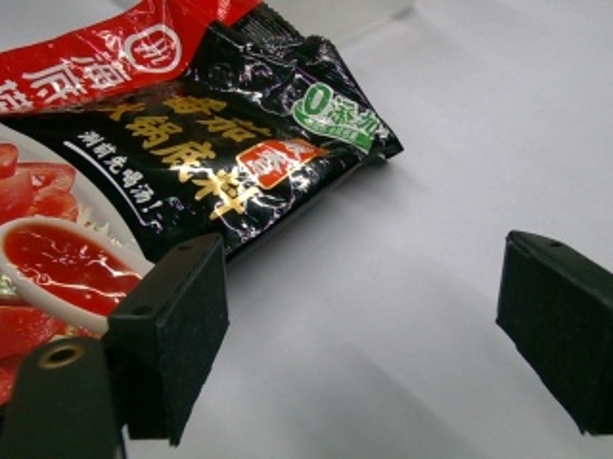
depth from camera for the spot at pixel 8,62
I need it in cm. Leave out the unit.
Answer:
17
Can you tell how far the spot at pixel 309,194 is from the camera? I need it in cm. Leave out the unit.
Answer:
14
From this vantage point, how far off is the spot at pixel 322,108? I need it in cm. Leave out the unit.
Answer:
17
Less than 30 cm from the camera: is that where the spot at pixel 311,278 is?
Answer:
yes
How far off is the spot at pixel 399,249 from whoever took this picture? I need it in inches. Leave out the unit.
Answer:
6
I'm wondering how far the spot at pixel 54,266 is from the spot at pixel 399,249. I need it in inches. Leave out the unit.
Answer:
4
